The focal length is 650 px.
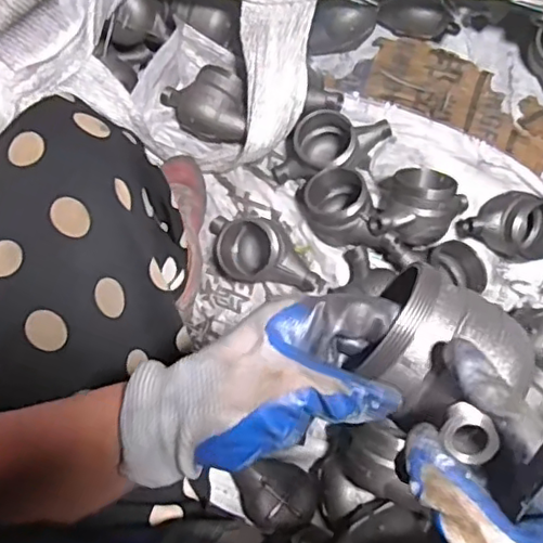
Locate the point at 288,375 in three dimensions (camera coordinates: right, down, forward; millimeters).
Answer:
(8, 47, 290)

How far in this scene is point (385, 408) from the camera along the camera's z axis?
12.22 inches

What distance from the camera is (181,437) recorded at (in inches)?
11.80

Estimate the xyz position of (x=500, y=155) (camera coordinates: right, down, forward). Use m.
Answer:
(0.320, -0.162, 0.911)

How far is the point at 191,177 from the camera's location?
87.4 centimetres

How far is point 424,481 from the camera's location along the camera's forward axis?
27.9 centimetres

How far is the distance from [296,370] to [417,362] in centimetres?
6.4

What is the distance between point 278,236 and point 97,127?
0.400 metres

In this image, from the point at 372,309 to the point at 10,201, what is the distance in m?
0.256

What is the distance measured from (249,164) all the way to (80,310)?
0.511 m

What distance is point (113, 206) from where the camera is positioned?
439mm

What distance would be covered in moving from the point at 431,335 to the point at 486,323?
0.030m

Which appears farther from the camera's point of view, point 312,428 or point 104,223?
point 312,428

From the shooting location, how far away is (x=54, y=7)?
2.569 feet

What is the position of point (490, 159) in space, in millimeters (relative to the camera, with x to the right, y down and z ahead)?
(306, -156, 910)

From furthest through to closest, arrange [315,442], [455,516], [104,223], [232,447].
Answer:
[315,442] > [104,223] > [232,447] > [455,516]

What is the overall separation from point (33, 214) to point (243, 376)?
20.9cm

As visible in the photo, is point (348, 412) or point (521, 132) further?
point (521, 132)

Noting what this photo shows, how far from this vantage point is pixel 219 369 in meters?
0.296

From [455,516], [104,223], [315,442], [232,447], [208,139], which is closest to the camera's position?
[455,516]

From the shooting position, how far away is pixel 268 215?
2.911 feet

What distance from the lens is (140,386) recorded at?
11.94 inches

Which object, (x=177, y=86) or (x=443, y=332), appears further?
(x=177, y=86)
